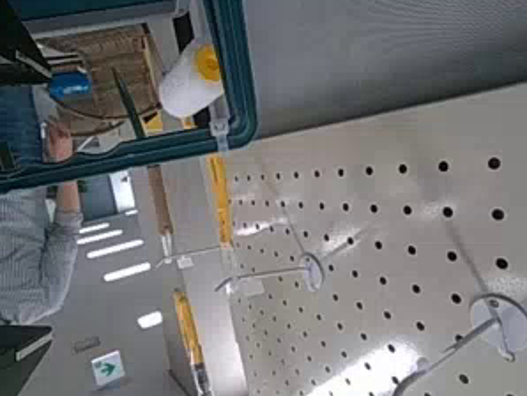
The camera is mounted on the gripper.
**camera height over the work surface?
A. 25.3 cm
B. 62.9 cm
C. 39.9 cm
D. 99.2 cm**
A

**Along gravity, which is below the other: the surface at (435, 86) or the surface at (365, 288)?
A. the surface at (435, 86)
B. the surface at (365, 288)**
A

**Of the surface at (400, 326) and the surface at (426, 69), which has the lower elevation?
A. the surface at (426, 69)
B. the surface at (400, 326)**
A

